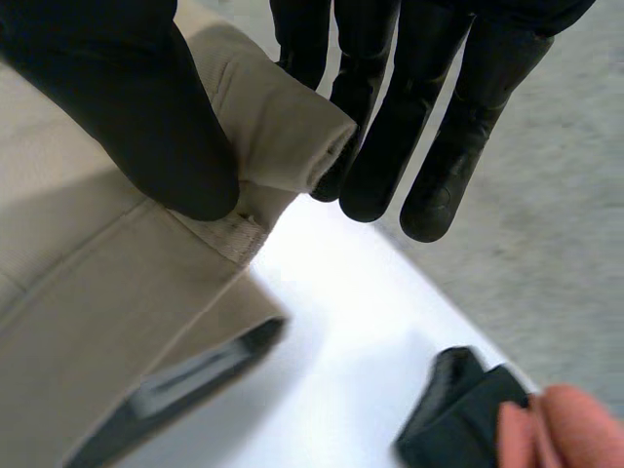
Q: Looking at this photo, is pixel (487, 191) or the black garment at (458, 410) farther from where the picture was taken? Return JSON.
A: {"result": "pixel (487, 191)"}
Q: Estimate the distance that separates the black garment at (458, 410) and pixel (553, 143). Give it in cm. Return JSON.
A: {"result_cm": 40.8}
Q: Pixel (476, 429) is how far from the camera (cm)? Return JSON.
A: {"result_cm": 26.5}
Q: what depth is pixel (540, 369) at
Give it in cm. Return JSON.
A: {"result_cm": 56.8}
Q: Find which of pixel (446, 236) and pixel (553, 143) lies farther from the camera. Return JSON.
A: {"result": "pixel (446, 236)"}
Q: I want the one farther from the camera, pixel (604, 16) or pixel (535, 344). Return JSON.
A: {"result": "pixel (535, 344)"}
